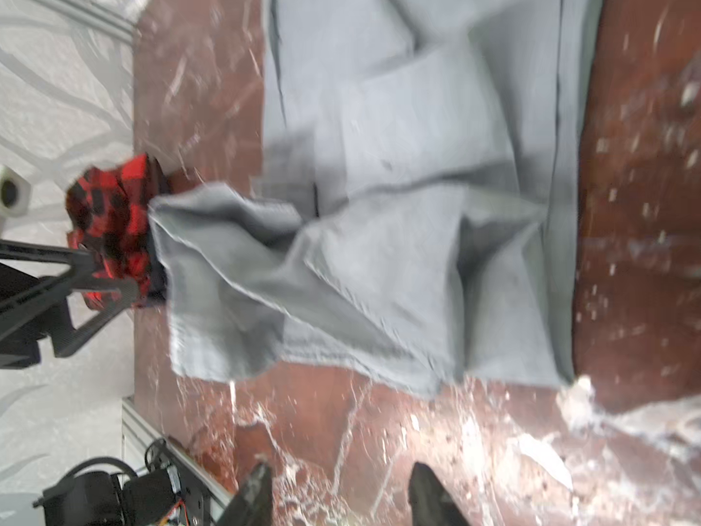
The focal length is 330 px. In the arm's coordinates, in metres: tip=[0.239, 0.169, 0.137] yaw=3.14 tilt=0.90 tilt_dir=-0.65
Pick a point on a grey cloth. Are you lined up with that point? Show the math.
Grey cloth: at (402, 274)
Going straight down, the gripper lands at: (493, 389)
Gap right in the picture ~ -0.027 m
Gap up in the picture ~ 0.060 m
Picture right, in the arm's axes = (cos(yaw), sin(yaw)) = (cos(3.14), sin(3.14)) = (-1.000, 0.002)
Picture up, in the arm's axes = (-sin(yaw), cos(yaw)) = (-0.002, -1.000)
Move = gap right * picture right + gap up * picture up = -0.027 * (-1.000, 0.002) + 0.060 * (-0.002, -1.000) = (0.027, -0.060) m
New position = tip + move = (0.239, 0.169) + (0.027, -0.060) = (0.266, 0.109) m
Distance to move = sqrt(0.027**2 + (-0.060)**2) = 0.066 m
Lined up (within 0.02 m)? 0.066 >= 0.02, so no
